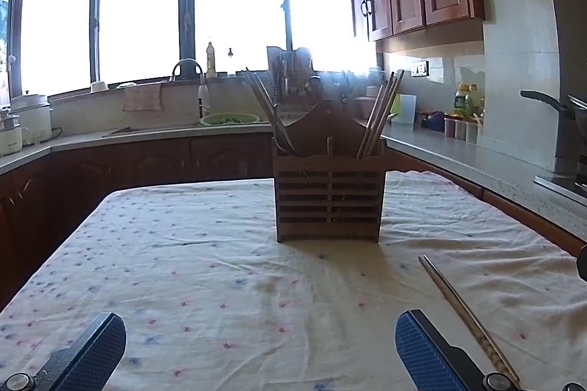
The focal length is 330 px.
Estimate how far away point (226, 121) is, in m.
1.61
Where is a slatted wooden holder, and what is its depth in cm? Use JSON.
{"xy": [327, 197], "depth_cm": 41.5}
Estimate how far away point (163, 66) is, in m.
1.95
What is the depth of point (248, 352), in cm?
24.7
